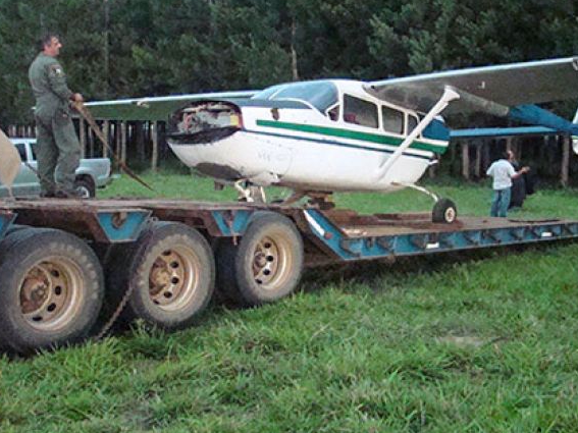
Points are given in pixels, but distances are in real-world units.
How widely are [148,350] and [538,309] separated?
390 centimetres

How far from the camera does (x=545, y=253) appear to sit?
1216 cm

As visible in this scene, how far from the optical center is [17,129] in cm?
5200

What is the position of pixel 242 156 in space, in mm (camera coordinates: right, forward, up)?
(-545, 9391, 701)

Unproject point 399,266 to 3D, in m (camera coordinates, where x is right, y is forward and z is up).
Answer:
(1.51, 10.89, -0.68)

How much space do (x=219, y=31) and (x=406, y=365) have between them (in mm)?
35198

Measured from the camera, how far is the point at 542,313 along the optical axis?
7705 mm

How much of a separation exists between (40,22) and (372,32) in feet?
54.8

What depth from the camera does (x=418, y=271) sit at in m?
10.5

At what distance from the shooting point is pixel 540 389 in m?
5.24

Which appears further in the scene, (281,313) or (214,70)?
(214,70)

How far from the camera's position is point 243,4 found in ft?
128

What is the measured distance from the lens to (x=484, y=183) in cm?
3109

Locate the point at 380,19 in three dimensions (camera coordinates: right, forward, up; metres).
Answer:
(3.78, 32.90, 8.09)

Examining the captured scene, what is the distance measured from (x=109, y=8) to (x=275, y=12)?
37.8 ft

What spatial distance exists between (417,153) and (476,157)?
22664mm

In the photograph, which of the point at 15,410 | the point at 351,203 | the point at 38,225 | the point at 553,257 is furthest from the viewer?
the point at 351,203

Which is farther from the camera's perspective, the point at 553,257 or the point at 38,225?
the point at 553,257

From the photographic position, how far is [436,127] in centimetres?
1229

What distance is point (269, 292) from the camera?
8.12 m

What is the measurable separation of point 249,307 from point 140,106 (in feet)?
26.5

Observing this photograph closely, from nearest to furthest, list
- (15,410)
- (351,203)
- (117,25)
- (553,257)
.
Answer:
(15,410) → (553,257) → (351,203) → (117,25)
